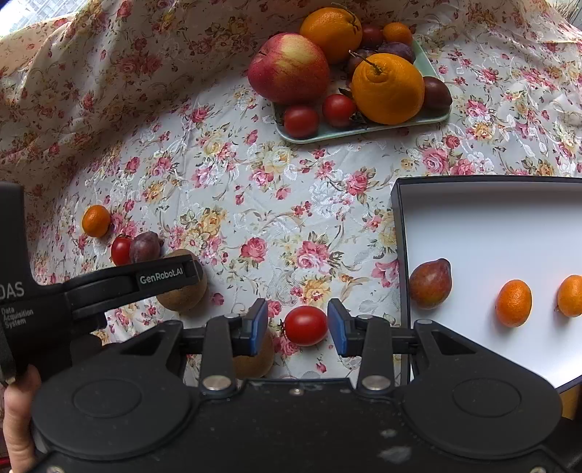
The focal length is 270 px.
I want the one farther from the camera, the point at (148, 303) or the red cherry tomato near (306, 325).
The point at (148, 303), I'd say.

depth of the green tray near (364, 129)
That's 24.2 cm.

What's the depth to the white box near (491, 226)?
Close to 21.2 cm.

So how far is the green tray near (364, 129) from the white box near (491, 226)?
Around 15.5 cm, point to point.

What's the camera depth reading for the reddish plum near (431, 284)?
The camera is 19.2 cm from the reddish plum near (431, 284).

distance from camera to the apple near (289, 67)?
It's 20.2 cm away.

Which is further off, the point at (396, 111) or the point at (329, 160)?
The point at (329, 160), I'd say.

